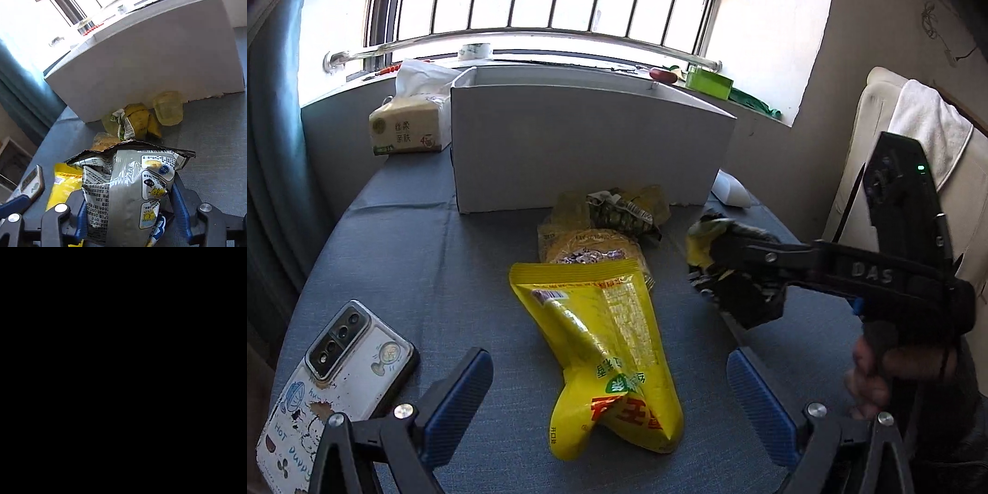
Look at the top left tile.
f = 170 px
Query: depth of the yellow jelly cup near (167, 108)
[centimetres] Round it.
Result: It's 19 centimetres away.
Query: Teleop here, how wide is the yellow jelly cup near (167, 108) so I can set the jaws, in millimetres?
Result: It's about 35 millimetres across.
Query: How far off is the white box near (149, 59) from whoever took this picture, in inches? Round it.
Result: 7 inches from the camera.
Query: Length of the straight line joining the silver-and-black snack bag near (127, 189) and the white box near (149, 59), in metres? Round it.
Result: About 0.15 metres.
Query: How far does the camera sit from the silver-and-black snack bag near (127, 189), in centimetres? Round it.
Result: 9 centimetres from the camera.
